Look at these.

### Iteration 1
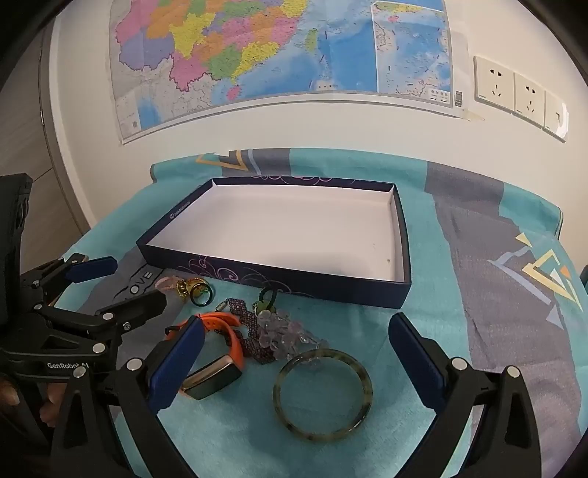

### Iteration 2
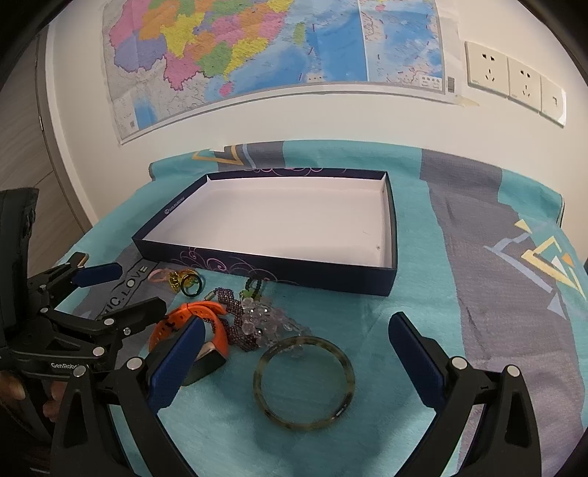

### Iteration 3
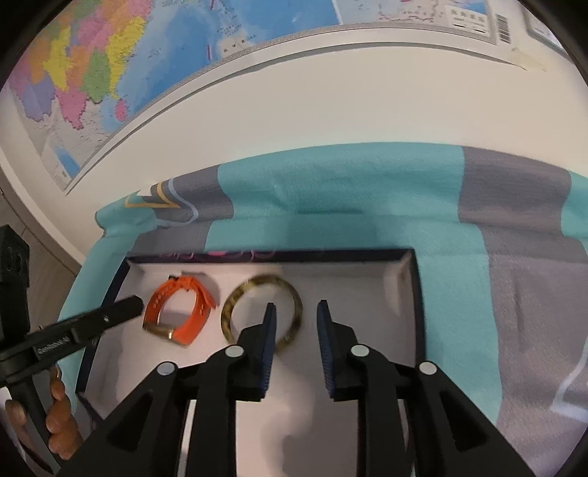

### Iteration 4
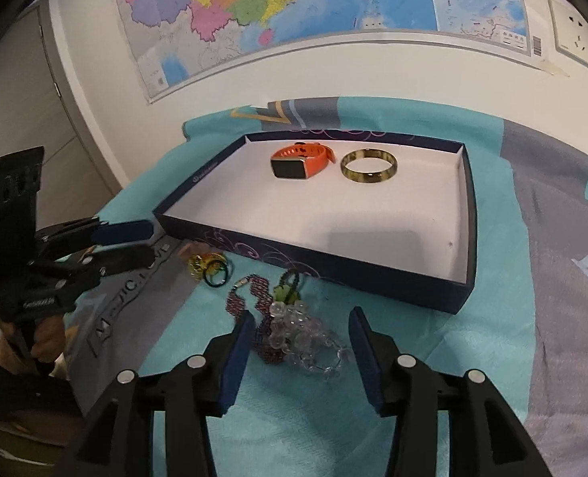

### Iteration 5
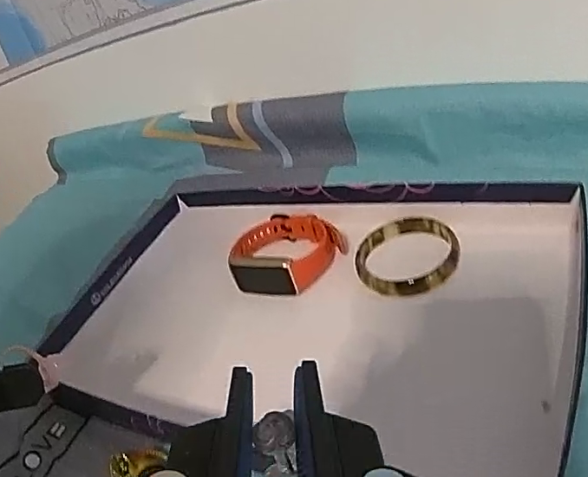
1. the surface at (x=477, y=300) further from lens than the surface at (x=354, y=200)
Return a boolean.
false
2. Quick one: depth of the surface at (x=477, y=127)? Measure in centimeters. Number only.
37.2
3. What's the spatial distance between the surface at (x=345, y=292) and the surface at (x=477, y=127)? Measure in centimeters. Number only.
17.0
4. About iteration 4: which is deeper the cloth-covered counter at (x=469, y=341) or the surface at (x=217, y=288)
surface at (x=217, y=288)
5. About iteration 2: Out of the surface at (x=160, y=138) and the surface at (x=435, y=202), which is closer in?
surface at (x=435, y=202)
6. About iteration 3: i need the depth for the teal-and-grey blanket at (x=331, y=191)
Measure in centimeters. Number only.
21.0
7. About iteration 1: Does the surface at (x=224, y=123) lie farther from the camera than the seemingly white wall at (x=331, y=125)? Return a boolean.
true
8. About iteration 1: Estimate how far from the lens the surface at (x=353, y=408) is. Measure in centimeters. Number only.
11.5
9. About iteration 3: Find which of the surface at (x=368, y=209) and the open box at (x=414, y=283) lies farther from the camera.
surface at (x=368, y=209)
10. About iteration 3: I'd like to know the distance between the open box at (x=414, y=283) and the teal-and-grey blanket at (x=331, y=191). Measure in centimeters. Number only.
12.5
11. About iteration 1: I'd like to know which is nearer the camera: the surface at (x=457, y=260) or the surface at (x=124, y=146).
surface at (x=457, y=260)
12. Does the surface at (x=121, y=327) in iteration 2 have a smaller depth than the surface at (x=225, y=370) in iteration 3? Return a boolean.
false
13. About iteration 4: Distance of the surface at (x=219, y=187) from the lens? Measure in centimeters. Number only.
29.5
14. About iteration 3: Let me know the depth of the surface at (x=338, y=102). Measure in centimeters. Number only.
15.9
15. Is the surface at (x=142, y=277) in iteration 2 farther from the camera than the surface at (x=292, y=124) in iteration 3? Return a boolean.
true
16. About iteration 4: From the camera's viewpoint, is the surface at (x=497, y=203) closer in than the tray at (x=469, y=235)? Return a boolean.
false
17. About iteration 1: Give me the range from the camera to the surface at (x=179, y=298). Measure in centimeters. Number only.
20.0
